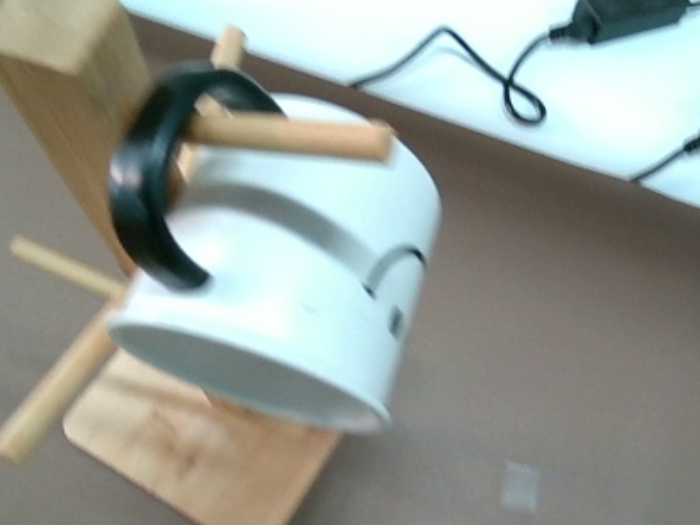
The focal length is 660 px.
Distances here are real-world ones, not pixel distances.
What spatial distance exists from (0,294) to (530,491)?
1.313ft

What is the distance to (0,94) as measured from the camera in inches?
22.41

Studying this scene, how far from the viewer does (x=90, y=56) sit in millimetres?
156

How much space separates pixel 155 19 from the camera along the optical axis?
24.63 inches

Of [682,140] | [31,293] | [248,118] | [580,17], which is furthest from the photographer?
[580,17]

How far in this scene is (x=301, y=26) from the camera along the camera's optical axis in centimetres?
63.0

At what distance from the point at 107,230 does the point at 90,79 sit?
7.2cm

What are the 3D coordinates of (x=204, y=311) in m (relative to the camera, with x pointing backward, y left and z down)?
(-0.182, 0.039, 0.014)

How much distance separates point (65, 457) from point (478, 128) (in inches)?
16.36

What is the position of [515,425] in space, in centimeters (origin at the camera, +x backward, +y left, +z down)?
(-45.6, -11.9, 11.7)

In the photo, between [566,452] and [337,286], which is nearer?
[337,286]

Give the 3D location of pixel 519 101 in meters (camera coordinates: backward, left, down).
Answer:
(-0.600, -0.155, -0.147)

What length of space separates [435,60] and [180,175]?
1.520 feet

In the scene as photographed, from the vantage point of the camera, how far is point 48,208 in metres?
0.524

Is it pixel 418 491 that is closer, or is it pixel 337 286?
pixel 337 286

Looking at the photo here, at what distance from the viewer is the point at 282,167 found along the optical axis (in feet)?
0.660

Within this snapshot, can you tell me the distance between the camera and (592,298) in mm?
505

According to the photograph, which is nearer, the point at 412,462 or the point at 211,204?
the point at 211,204

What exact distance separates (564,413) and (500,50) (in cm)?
35.3

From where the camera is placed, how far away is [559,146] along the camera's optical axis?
0.581m

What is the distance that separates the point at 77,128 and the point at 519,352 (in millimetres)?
380

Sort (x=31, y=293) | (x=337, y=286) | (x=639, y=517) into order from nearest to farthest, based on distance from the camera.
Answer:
(x=337, y=286) < (x=639, y=517) < (x=31, y=293)

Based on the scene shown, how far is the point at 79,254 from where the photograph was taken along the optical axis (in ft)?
1.664
